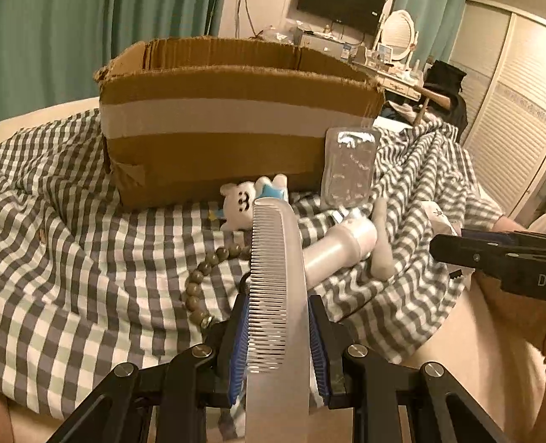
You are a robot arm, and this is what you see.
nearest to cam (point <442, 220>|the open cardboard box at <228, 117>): Point <442, 220>.
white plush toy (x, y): <241, 202>
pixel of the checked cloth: <56, 244>
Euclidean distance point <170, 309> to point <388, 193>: 12.2 inches.
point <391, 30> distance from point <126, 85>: 96.9 inches.
